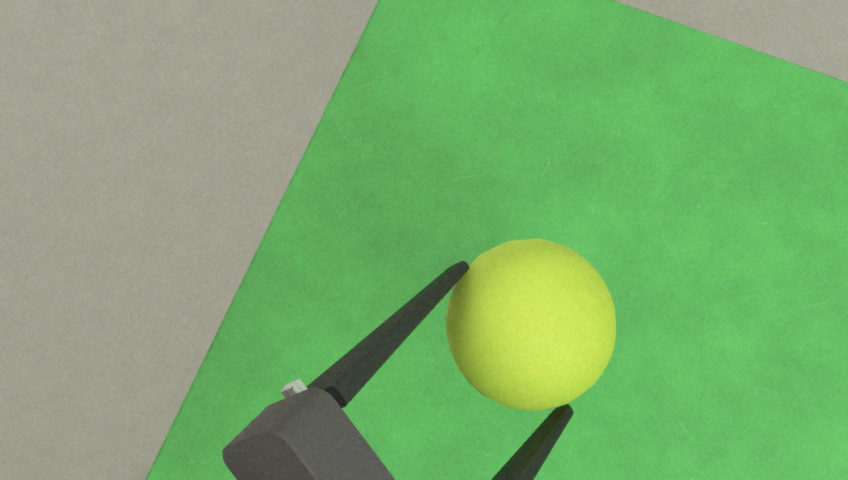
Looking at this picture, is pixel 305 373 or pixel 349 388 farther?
pixel 305 373

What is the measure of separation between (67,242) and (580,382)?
1.186 m

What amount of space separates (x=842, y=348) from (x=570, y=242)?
0.530 ft

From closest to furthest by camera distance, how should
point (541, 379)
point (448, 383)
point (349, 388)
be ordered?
1. point (349, 388)
2. point (541, 379)
3. point (448, 383)

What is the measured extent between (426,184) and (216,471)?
0.666 feet

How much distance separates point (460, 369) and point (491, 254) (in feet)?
0.181

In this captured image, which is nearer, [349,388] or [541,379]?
[349,388]

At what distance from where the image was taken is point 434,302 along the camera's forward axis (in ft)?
2.073

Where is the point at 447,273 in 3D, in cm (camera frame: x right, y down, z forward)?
(1.1, 1.5, 65.0)

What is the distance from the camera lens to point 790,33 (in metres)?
1.826

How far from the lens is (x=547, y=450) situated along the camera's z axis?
0.647 m

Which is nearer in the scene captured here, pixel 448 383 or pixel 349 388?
pixel 349 388

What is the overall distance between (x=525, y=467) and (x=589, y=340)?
6.3cm

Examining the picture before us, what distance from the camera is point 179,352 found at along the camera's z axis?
5.485ft

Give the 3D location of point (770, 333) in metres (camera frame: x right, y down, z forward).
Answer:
(0.193, 0.052, 0.801)

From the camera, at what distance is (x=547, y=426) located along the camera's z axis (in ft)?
2.170

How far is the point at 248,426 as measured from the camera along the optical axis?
581 mm

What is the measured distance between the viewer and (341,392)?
22.56 inches

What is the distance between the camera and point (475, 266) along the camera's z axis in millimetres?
659

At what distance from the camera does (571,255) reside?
0.658m

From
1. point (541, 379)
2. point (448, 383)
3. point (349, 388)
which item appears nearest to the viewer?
point (349, 388)

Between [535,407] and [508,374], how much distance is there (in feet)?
0.093

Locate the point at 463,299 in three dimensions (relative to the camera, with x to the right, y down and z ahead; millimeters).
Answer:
(18, 27, 651)
